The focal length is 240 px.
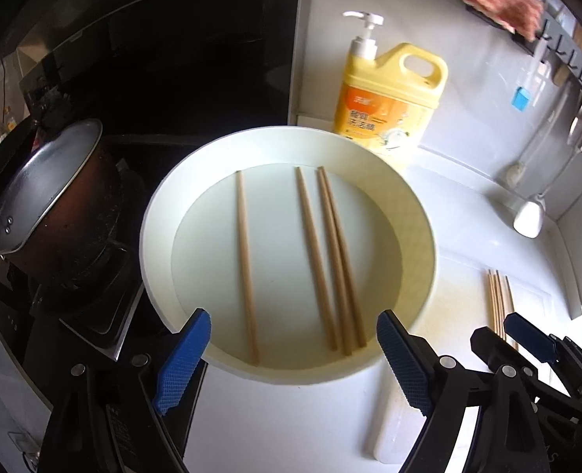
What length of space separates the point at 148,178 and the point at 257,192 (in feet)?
0.650

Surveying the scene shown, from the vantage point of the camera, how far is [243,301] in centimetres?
21.9

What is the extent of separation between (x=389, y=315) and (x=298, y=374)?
0.343 feet

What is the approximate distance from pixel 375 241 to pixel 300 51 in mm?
287

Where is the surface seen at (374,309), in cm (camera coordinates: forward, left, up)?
(22.4, -8.3, -7.3)

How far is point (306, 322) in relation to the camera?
213 mm

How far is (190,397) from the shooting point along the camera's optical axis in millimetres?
180

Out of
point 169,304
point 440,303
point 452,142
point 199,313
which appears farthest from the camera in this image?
point 452,142

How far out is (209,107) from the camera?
33.3 cm

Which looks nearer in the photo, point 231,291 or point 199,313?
point 199,313

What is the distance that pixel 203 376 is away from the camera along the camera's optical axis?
0.196 metres

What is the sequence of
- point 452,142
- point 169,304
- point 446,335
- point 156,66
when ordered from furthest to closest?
point 452,142, point 156,66, point 446,335, point 169,304

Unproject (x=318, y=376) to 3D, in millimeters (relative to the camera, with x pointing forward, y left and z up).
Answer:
(145, -19, -96)

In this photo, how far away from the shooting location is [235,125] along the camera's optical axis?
35.5 centimetres

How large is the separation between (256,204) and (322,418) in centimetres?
24.6

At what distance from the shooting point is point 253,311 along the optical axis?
0.214m

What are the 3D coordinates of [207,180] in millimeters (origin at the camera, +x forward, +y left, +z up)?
(288, 105, 72)

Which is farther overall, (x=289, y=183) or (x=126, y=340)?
(x=289, y=183)

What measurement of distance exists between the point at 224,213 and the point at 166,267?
0.093m

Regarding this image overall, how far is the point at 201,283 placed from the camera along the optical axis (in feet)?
0.737

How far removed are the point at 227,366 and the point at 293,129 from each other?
0.902ft

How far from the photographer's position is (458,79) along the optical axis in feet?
0.845

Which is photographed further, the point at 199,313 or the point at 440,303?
the point at 440,303
